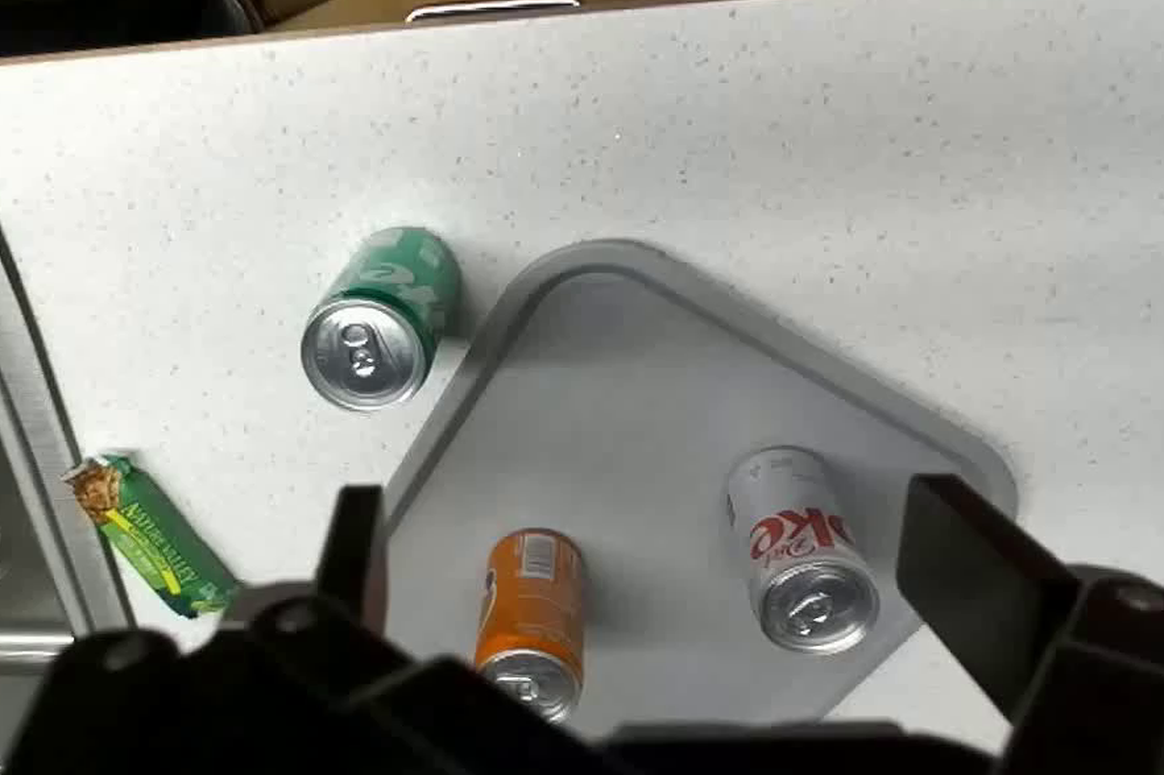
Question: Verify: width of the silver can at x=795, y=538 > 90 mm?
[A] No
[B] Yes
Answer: [A]

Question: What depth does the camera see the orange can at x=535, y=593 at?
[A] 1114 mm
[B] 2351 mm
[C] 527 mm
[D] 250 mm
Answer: [C]

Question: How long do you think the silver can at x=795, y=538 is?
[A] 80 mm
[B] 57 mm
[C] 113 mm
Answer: [C]

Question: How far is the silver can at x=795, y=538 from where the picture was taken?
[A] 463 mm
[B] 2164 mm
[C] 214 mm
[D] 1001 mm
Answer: [A]

